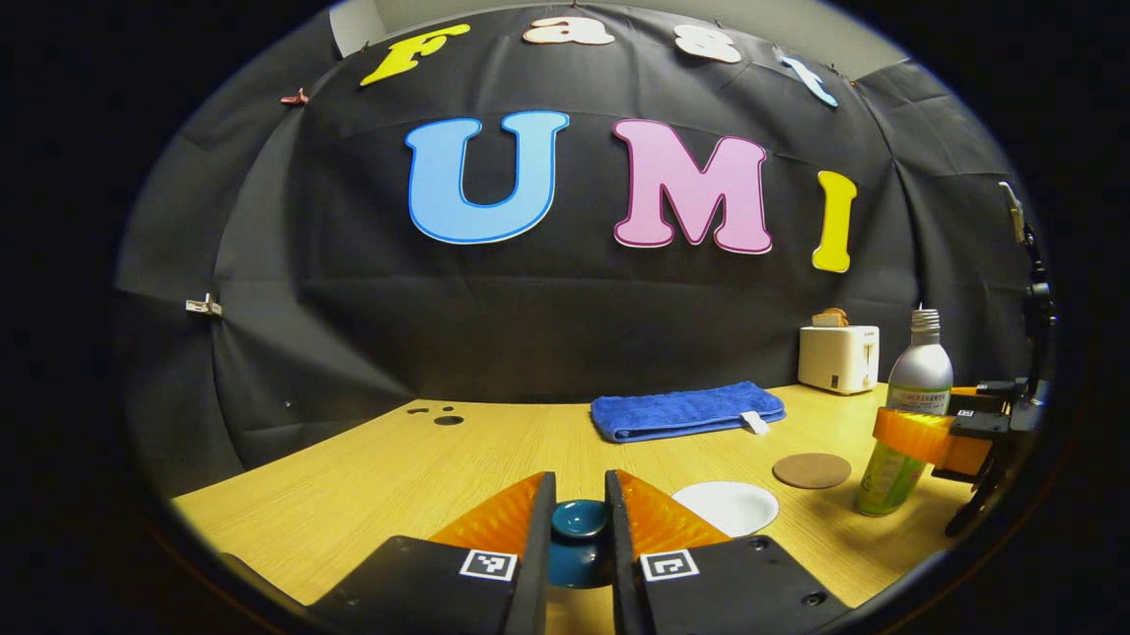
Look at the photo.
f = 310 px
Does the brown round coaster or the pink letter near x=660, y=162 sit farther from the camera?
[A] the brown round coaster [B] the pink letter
[B]
